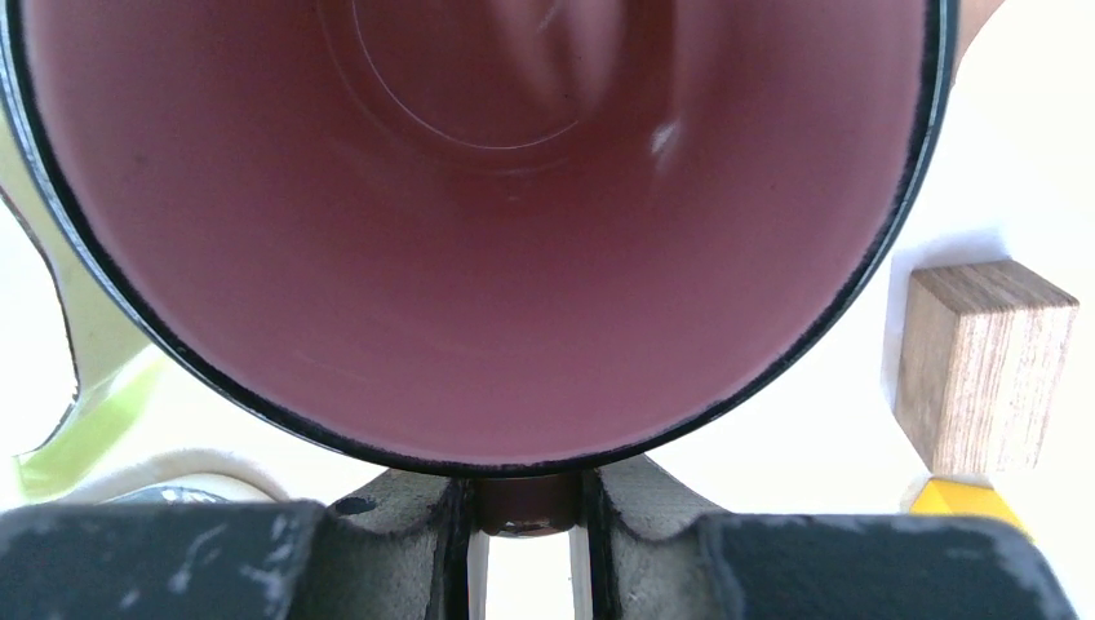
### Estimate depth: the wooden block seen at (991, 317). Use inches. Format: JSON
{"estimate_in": 5.9}

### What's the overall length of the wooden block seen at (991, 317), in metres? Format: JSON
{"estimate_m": 0.066}

